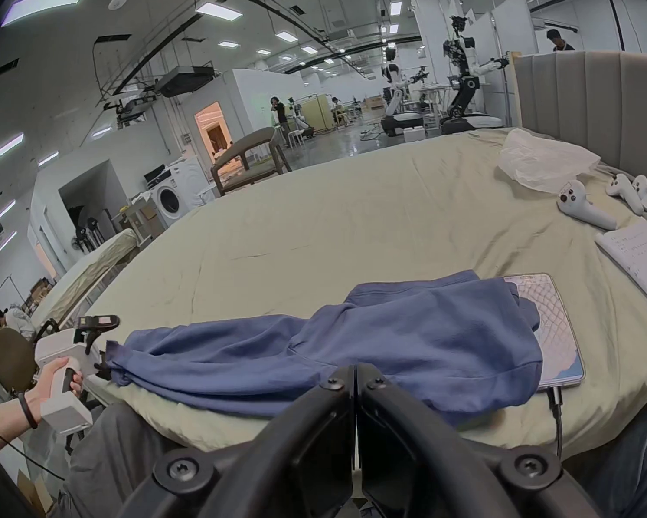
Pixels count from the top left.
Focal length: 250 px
Estimate the extra distance from the camera to the spot at (185, 141) compared with the spot at (228, 259). Report lengths in centimeters.
628.7 centimeters
is the camera less than 11 centimeters away from the spot at (563, 281)
(yes/no)
No
The spot at (167, 399) — depth? Report lengths in centimeters.
27.8 centimeters
Estimate depth: the spot at (345, 90). Report lengths in centimeters.
637.7 centimeters
